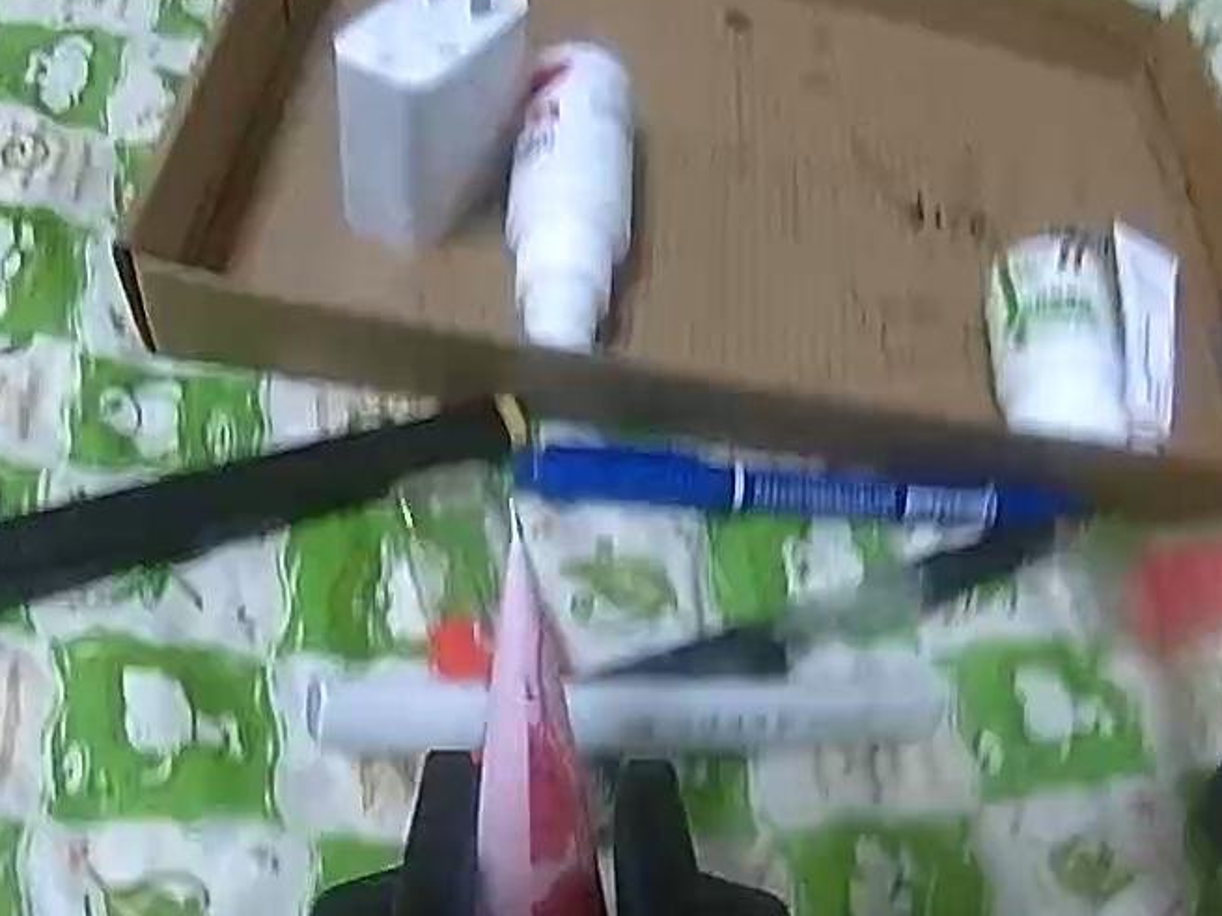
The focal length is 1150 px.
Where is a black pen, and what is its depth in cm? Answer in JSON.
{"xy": [823, 610], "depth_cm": 23.9}
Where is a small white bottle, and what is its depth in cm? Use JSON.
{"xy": [1060, 331], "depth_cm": 25.7}
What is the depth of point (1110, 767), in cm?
22.3
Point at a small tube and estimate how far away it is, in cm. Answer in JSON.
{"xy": [1150, 321], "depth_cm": 29.4}
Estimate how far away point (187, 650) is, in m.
0.209
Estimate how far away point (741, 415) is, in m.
0.246
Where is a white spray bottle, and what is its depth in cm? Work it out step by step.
Position in the image: (571, 191)
Edge pixels: (507, 193), (634, 199)
Apparent size = √((634 − 507)² + (199 − 193)²) = 127 px
True size ≈ 3.0 cm
Depth = focal length × true size ÷ apparent size = 1150 × 3.0 ÷ 127 = 27.2 cm
